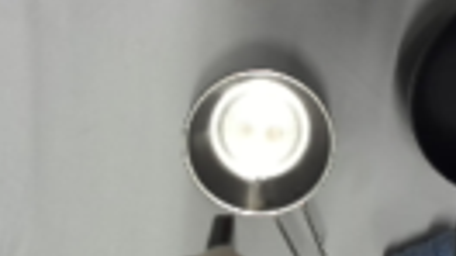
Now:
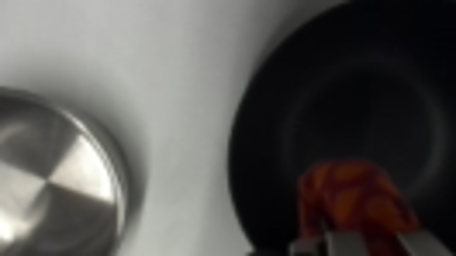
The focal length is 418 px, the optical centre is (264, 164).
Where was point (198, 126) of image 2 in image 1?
[362, 83]
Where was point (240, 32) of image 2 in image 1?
[392, 15]
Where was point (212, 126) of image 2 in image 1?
[372, 82]
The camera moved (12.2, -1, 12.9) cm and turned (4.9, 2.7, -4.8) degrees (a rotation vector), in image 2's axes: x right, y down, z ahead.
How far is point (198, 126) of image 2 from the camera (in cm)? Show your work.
Same point in image 1: (362, 83)
Lens distortion: small
With the camera's turn undone = (362, 83) rotated by (-4.9, -2.7, 4.8) degrees = (345, 128)
Shift in x = 345 - 198 = 147 px
Pixels from centre = 345 - 264 = 81 px
Depth = (focal length * move right - pixels from centre * move ahead) / shift = (418 * 12.2 - 81 * 12.9) / 147 = (5099.6 - 1044.9) / 147 = 4054.7 / 147 = 27.6 cm
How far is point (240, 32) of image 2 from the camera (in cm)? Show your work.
Same point in image 1: (392, 15)
Lens distortion: small
With the camera's turn undone = (392, 15) rotated by (-4.9, -2.7, 4.8) degrees = (378, 66)
Shift in x = 378 - 240 = 138 px
Pixels from centre = 378 - 264 = 114 px
Depth = (focal length * move right - pixels from centre * move ahead) / shift = (418 * 12.2 - 114 * 12.9) / 138 = (5099.6 - 1470.6) / 138 = 3629 / 138 = 26.3 cm
